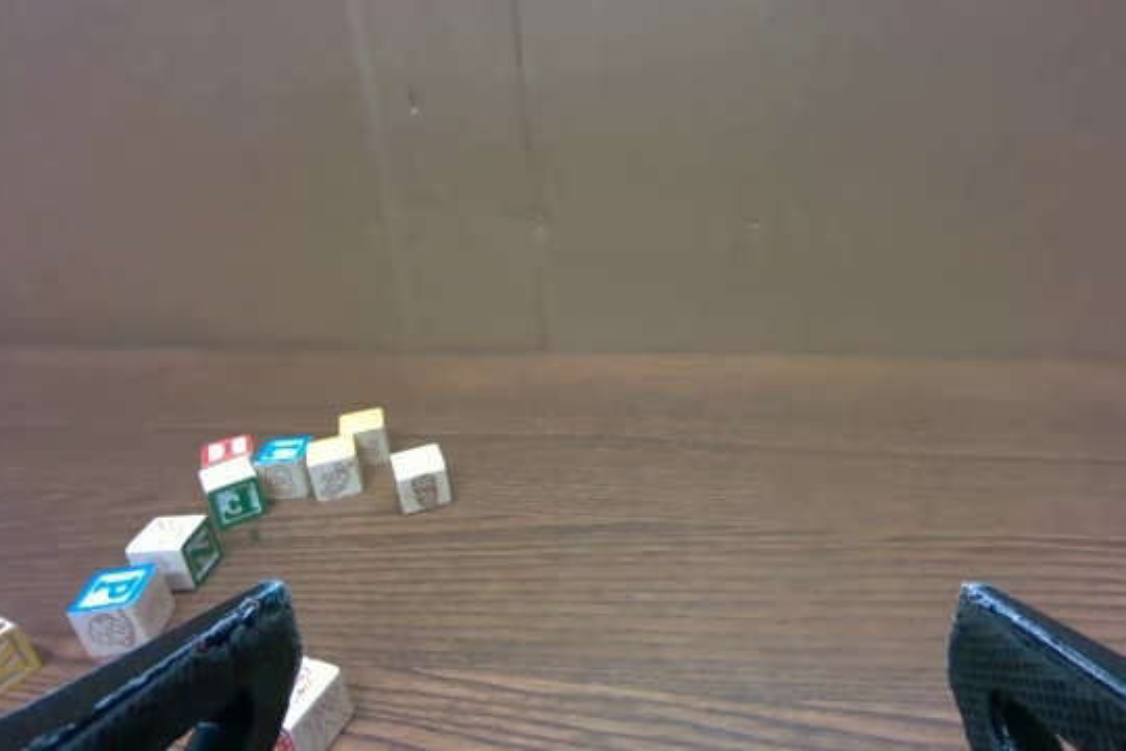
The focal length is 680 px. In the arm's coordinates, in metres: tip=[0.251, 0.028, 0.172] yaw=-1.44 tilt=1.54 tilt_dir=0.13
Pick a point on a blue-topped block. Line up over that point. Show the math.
Blue-topped block: pixel (119, 606)
Going straight down, the gripper lands: below the picture
Offset right in the picture ≈ -0.253 m
Offset up in the picture ≈ 0.172 m
Picture right, in the arm's axes = (cos(yaw), sin(yaw)) = (cos(-1.44), sin(-1.44)) = (0.130, -0.991)
Picture up, in the arm's axes = (-sin(yaw), cos(yaw)) = (0.991, 0.130)
Move = offset right * picture right + offset up * picture up = -0.253 * (0.130, -0.991) + 0.172 * (0.991, 0.130) = (0.138, 0.273) m
Target = tip + move = (0.251, 0.028) + (0.138, 0.273) = (0.389, 0.301) m
Length of the move = sqrt(0.138^2 + 0.273^2) = 0.306 m
Already lined up (within 0.02 m)? 0.306 >= 0.02, so no
